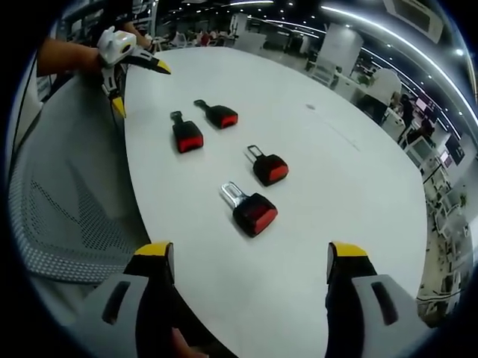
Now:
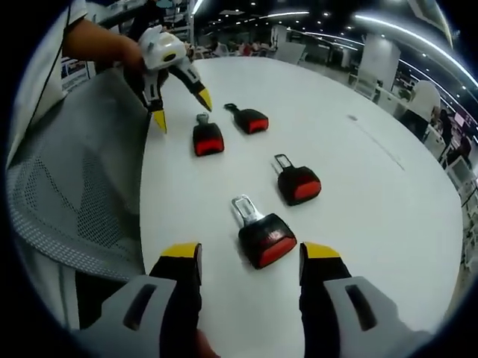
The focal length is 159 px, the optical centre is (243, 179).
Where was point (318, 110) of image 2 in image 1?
[279, 101]
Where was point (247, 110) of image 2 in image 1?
[217, 107]
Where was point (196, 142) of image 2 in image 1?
[178, 140]
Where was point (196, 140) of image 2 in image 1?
[178, 139]
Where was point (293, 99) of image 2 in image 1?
[256, 92]
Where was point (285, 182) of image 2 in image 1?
[260, 168]
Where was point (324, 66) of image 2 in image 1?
[282, 53]
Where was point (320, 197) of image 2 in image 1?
[288, 177]
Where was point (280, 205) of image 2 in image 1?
[257, 186]
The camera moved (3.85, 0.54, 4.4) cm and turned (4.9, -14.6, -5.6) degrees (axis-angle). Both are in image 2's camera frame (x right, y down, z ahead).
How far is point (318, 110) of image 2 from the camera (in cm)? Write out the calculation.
Same point in image 1: (279, 101)
Lens distortion: too large to triangulate
Depth by eye ~ 45.1 cm
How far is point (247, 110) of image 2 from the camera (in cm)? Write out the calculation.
Same point in image 1: (217, 107)
Lens distortion: too large to triangulate
Depth by eye ~ 32.4 cm
